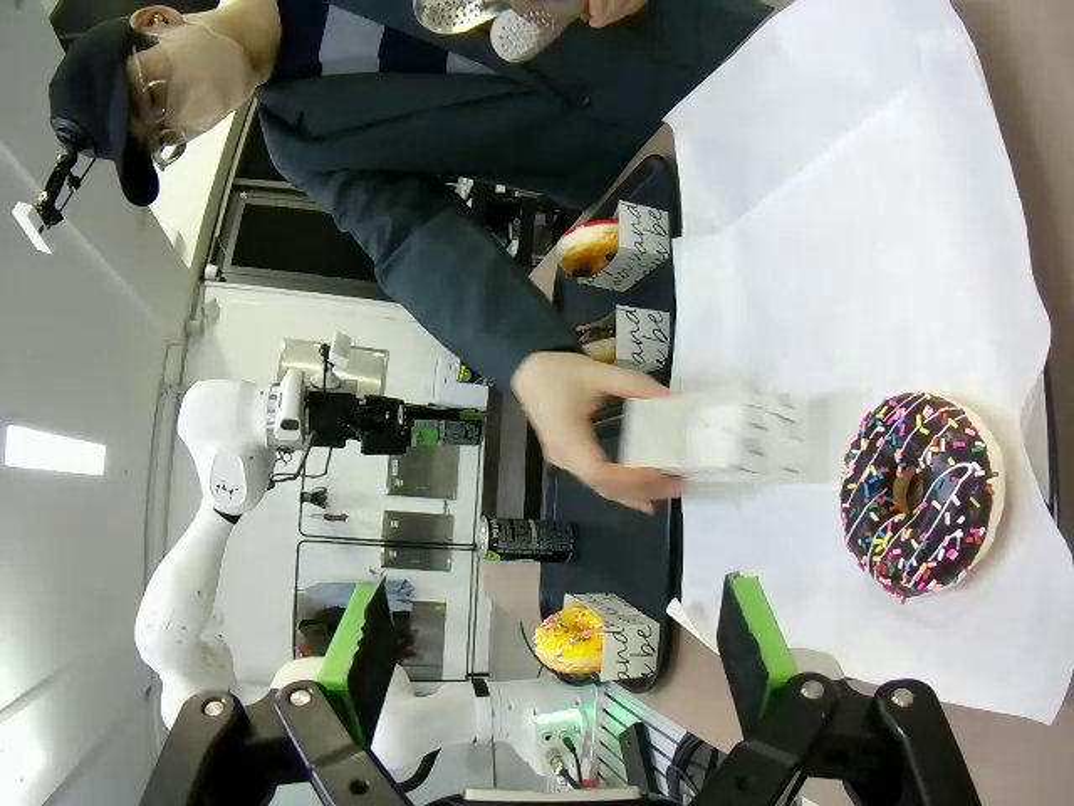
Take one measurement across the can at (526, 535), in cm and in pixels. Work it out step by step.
Actual size ≈ 4.5 cm
Endpoints: (526, 559), (527, 519)
Size in pixels = √((527 − 526)² + (559 − 519)²) = 40 px
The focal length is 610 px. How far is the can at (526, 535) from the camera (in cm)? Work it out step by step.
Depth = focal length × actual size ÷ size in pixels = 610 × 4.5 ÷ 40 = 68.6 cm
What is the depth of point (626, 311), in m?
0.527
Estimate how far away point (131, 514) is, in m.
3.005
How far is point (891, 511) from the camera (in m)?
0.246
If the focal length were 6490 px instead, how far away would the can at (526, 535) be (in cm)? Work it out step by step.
Depth = focal length × actual size ÷ size in pixels = 6490 × 4.5 ÷ 40 = 730.1 cm
